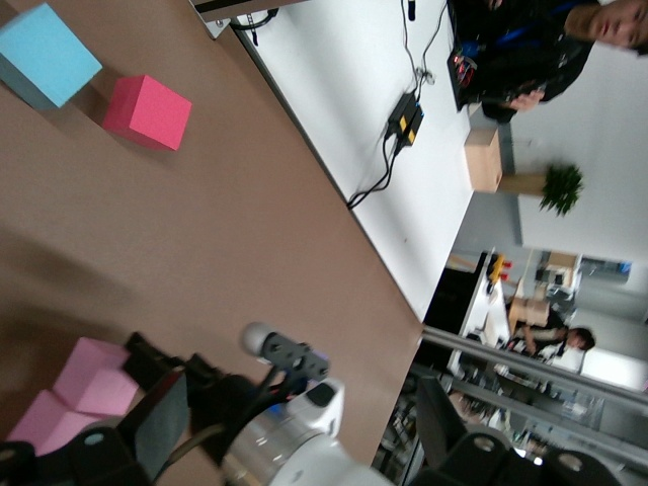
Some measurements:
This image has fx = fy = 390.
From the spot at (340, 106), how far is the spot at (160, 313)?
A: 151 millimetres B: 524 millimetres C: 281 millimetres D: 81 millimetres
B
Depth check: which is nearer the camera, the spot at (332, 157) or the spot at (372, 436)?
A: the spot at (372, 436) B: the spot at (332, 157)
B
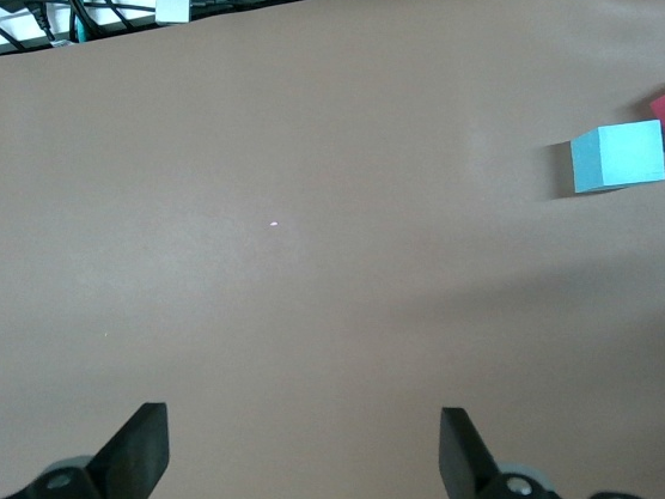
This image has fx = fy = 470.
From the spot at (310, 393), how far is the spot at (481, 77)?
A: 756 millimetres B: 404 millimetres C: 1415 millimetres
B
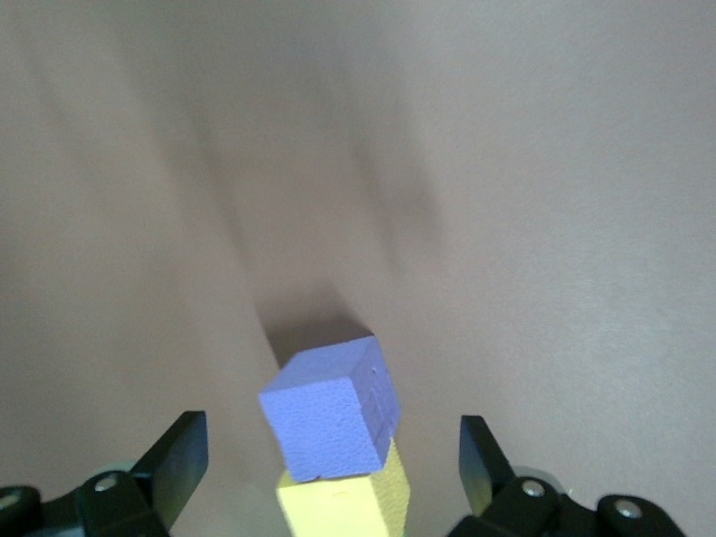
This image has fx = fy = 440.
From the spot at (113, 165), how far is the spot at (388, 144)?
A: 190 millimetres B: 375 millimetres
A
